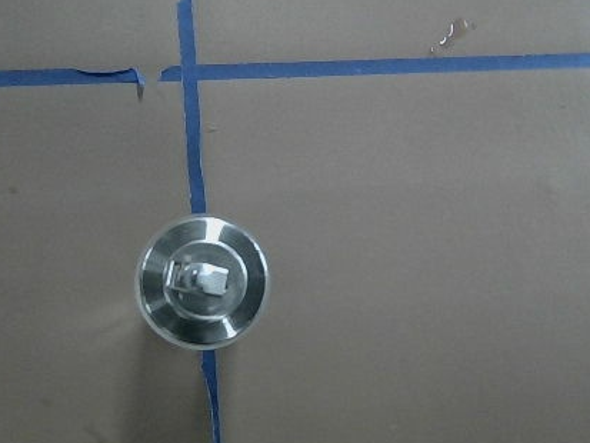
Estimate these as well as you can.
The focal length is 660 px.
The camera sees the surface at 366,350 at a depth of 17.4 inches.
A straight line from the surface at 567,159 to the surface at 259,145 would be 8.7 inches long.
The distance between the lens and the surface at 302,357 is 17.1 inches.
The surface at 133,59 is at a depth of 16.9 inches.
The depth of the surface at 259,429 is 16.8 inches.
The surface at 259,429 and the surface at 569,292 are 9.4 inches apart.
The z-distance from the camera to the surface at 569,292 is 18.5 inches.
